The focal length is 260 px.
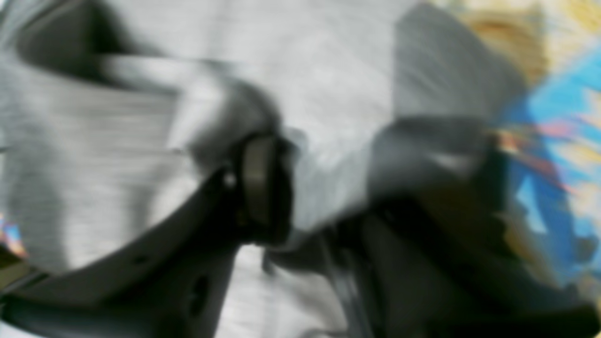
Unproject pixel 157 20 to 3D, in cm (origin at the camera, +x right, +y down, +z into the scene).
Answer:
(-6.5, -6.7, 11.5)

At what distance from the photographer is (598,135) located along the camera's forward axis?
8.6 centimetres

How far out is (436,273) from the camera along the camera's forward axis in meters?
0.053

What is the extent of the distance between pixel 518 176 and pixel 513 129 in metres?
0.018

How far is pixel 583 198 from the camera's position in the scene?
92mm

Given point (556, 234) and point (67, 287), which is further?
point (556, 234)

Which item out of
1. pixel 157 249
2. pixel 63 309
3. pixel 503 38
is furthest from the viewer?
pixel 503 38

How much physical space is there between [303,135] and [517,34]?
80mm

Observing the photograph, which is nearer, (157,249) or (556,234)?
(157,249)

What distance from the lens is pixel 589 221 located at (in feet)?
0.307

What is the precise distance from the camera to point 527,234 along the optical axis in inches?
3.87

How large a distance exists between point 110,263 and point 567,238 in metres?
0.150

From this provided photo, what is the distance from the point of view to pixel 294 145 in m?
0.101

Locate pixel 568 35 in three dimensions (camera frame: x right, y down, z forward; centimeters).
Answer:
(8.6, -4.3, 8.1)

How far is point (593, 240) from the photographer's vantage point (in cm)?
9.5

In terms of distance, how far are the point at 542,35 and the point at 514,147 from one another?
0.037 m

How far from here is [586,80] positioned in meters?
0.083

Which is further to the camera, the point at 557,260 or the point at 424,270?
the point at 557,260

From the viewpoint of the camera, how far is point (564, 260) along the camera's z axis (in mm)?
100

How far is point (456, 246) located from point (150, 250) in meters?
0.071

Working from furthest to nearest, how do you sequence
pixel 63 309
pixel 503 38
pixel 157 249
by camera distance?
pixel 503 38 > pixel 157 249 > pixel 63 309

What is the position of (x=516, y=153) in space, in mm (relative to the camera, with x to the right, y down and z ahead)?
(80, -6, 95)

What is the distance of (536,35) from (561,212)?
0.065m
